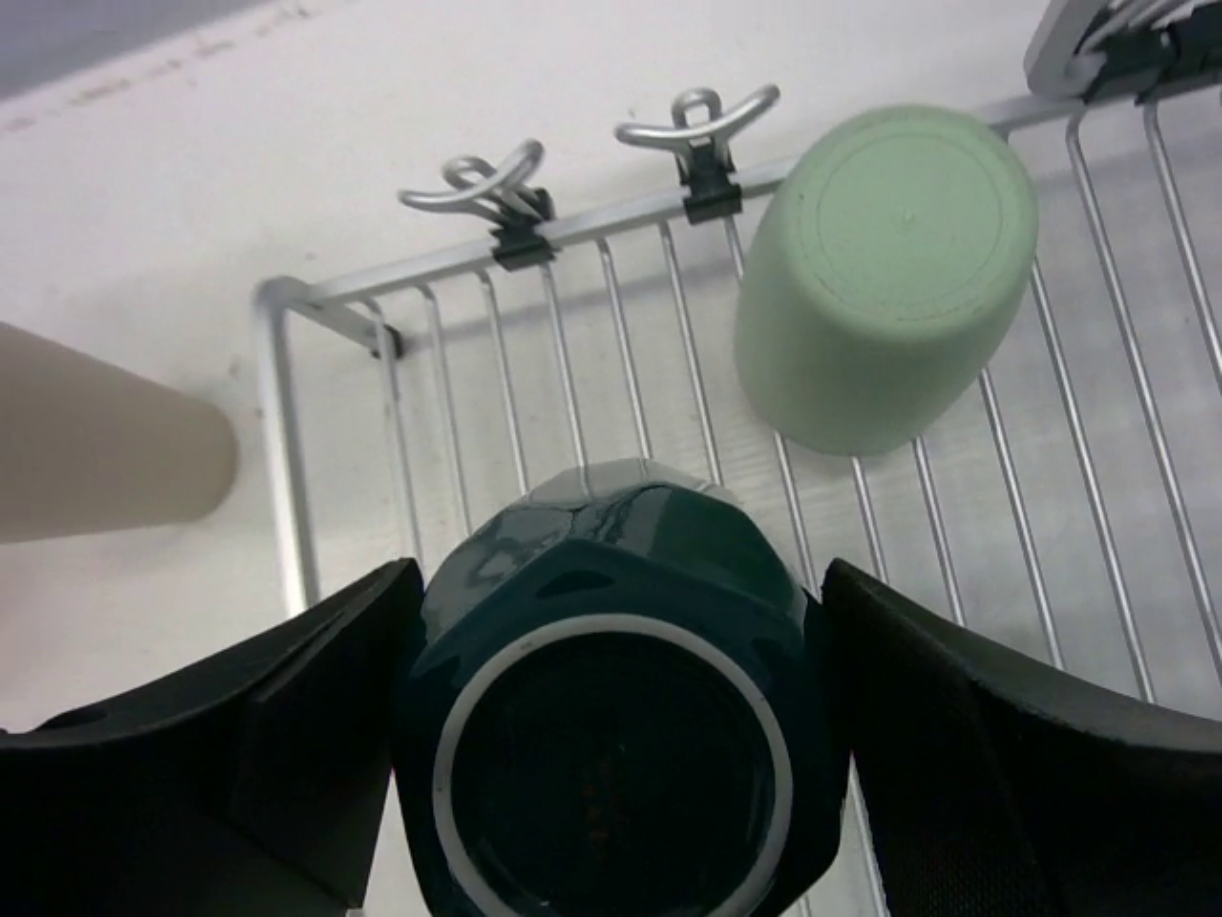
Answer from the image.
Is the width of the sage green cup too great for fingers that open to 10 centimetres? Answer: nope
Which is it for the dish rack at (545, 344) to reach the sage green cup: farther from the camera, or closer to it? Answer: closer
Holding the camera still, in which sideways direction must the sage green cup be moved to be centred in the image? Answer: left
